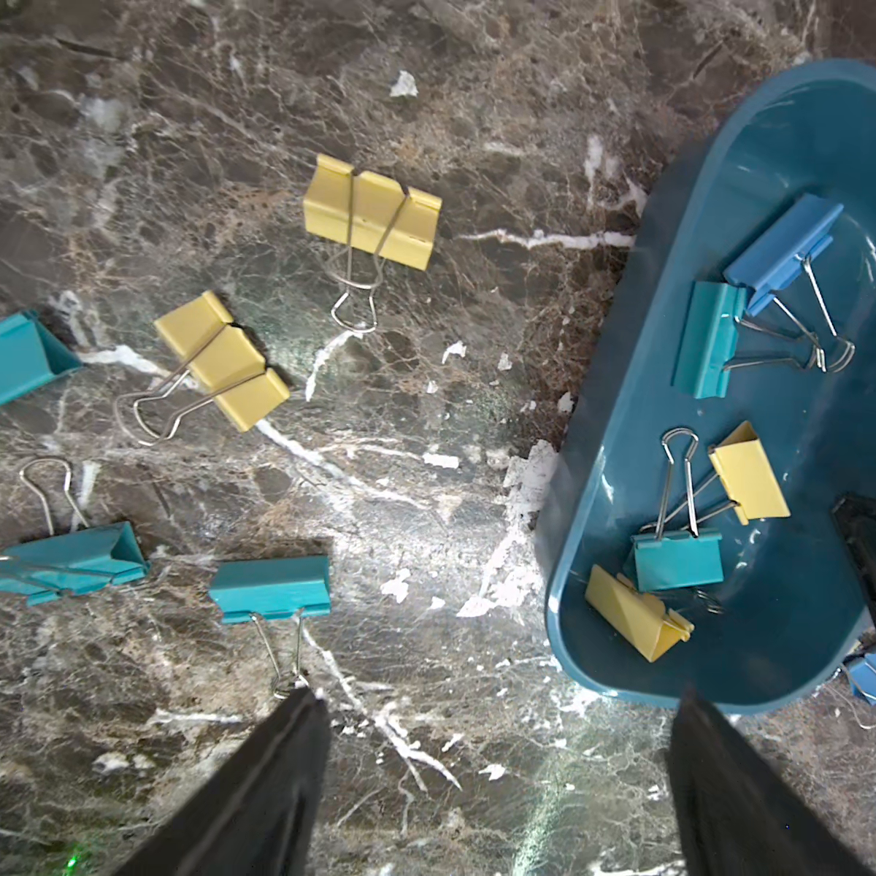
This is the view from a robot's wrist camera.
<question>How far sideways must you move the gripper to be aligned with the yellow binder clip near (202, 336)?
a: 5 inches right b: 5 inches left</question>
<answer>b</answer>
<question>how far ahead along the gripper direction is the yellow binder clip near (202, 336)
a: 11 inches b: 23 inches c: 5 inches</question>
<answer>c</answer>
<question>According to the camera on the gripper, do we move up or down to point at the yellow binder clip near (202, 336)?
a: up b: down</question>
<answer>a</answer>
